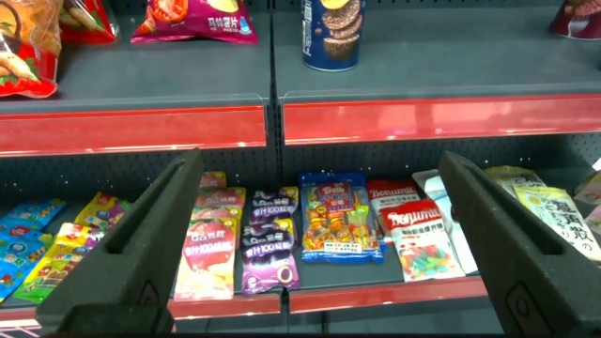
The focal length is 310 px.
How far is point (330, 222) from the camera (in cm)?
65.5
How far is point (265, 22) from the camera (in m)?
0.474
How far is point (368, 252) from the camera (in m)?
0.612
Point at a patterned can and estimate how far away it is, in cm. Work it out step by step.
Pixel: (332, 17)
Edges: (303, 35), (360, 35)
Apparent size = 360 - 303 = 57 px
Actual size ~ 6.3 cm
Depth = focal length * actual size / apparent size = 310 * 6.3 / 57 = 34.3 cm
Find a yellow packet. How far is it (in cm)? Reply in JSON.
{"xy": [547, 201], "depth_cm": 70.5}
